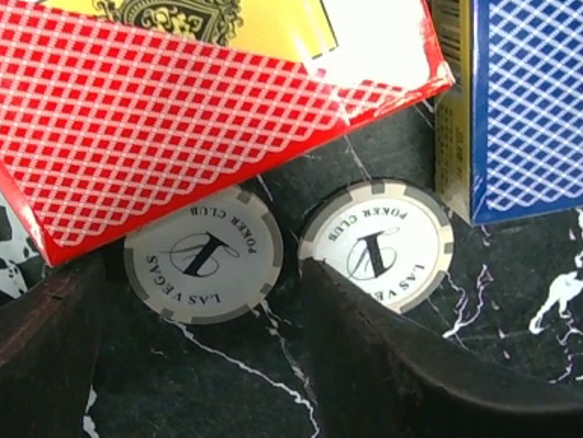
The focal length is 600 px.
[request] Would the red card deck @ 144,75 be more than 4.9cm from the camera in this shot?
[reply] Yes.
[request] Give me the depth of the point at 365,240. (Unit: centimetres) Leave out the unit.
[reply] 15.4
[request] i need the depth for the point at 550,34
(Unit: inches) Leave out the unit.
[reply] 4.7
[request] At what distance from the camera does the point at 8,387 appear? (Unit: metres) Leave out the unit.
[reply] 0.076
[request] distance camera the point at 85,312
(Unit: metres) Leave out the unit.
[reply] 0.123
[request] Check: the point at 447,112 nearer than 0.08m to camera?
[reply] No.
